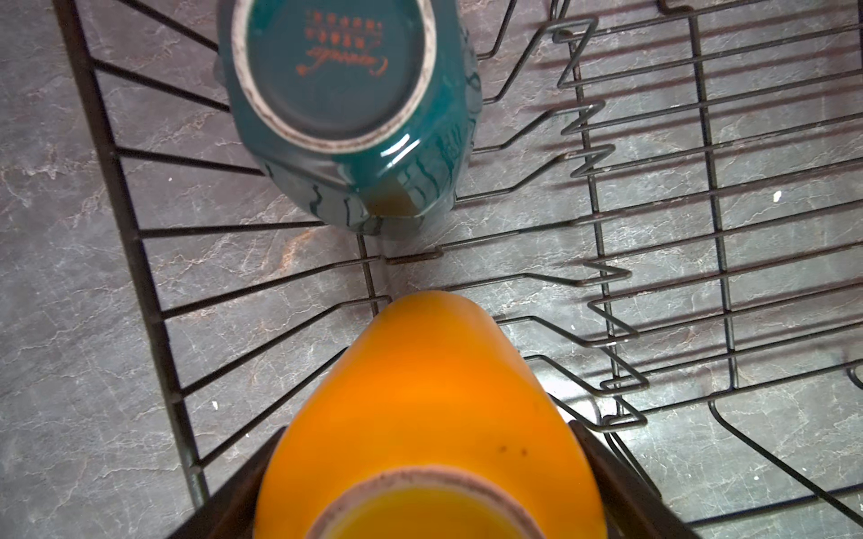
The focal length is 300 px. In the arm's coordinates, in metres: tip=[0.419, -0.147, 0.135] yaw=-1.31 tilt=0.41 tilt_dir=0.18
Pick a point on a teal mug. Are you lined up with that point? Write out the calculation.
Teal mug: pixel (345, 93)
Spot straight below the gripper: (423, 331)
Offset right in the picture: about -0.020 m
Offset up in the picture: about 0.089 m
Picture right, in the arm's axes = (cos(yaw), sin(yaw)) = (cos(-1.31), sin(-1.31)) = (0.258, -0.966)
Picture up, in the arm's axes = (-sin(yaw), cos(yaw)) = (0.966, 0.258)
Move = offset right * picture right + offset up * picture up = -0.020 * (0.258, -0.966) + 0.089 * (0.966, 0.258) = (0.081, 0.042) m
Target = tip + move = (0.419, -0.147) + (0.081, 0.042) = (0.500, -0.105) m
Length of the move = sqrt(0.081^2 + 0.042^2) = 0.091 m
Lined up (within 0.02 m)? 0.091 >= 0.02, so no
